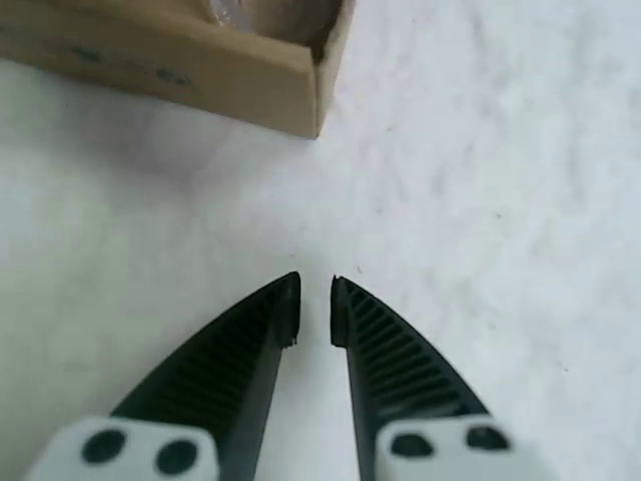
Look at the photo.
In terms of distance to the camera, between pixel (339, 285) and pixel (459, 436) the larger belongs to pixel (339, 285).
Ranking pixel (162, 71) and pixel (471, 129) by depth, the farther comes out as pixel (471, 129).
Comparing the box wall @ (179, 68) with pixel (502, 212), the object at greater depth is pixel (502, 212).
